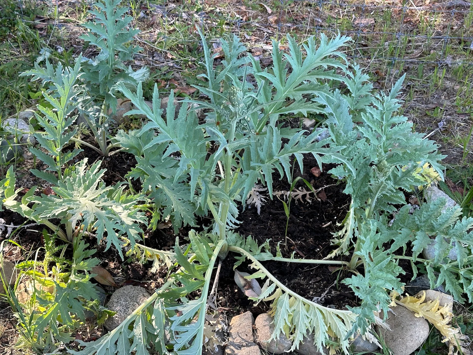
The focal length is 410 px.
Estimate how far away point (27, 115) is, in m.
3.262
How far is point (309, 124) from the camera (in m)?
3.299
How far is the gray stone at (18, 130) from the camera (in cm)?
309.2
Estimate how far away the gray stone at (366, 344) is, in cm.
218.2
